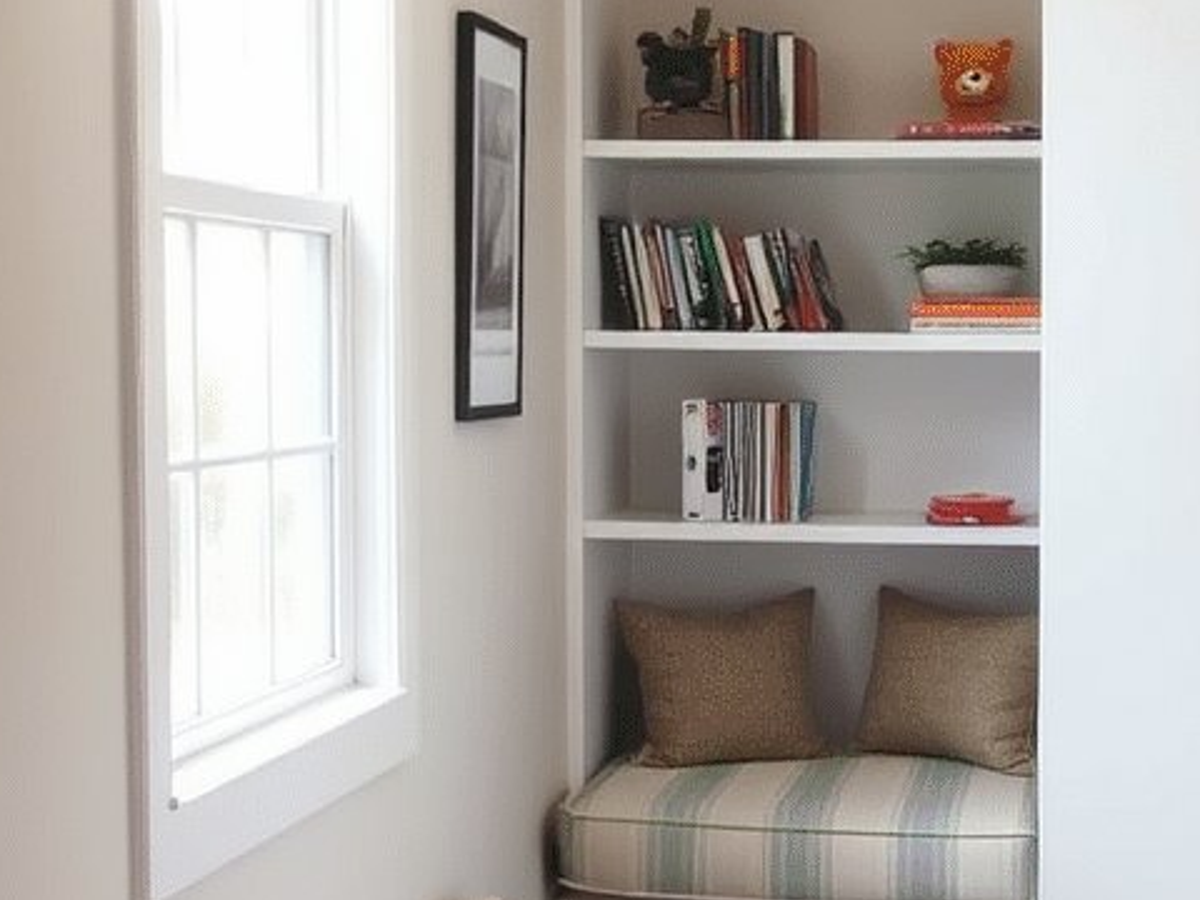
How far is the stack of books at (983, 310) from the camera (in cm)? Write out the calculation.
Edge pixels: (910, 312), (1041, 311)
Real size ≈ 23.0 cm
Size in pixels = √((1041 - 910)² + (312 - 311)²) = 131 px
Focal length ≈ 2480 px
Distance from the camera = focal length × real size / size in pixels = 2480 × 23.0 / 131 = 435.4 cm
